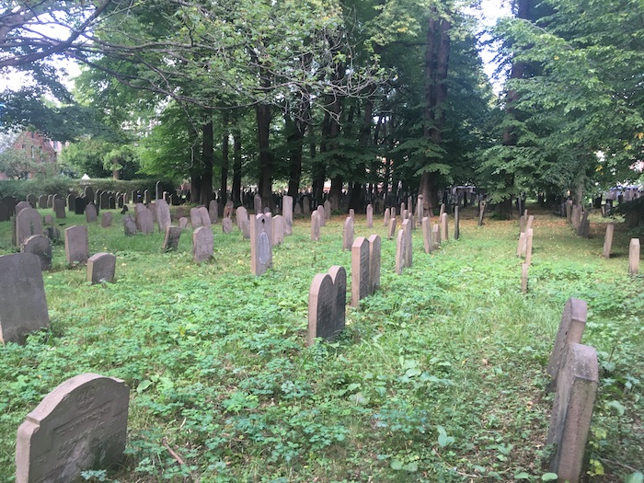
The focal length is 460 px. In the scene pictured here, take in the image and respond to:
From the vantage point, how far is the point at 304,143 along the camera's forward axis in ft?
80.2

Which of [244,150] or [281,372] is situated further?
[244,150]

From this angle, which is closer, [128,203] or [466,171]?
[466,171]

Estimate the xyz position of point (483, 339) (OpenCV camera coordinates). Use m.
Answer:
(1.77, 1.08, 5.07)

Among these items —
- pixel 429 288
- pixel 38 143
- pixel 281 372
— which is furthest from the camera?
pixel 38 143

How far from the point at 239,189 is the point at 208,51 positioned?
54.7ft

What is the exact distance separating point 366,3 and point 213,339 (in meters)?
21.9

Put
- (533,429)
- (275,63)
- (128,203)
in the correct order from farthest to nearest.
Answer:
(128,203) > (275,63) > (533,429)

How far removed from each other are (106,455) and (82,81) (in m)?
21.5

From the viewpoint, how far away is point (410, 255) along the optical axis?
31.8 feet

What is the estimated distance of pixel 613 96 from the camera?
420 inches

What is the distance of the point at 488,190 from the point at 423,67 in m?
9.75

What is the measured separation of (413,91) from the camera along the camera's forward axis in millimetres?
27062

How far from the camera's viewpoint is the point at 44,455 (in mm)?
2523

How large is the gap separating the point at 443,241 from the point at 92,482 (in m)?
12.4

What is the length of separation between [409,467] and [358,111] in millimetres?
27824

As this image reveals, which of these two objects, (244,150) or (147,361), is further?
(244,150)

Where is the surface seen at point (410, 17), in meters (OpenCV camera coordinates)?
(4.10, -10.36, 21.41)

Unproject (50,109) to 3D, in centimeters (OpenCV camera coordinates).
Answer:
(-932, -451, 1590)

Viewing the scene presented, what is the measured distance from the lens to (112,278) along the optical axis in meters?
7.79

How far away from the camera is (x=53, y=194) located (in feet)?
83.8

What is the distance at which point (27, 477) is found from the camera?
2.46m

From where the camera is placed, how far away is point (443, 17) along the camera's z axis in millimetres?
19156
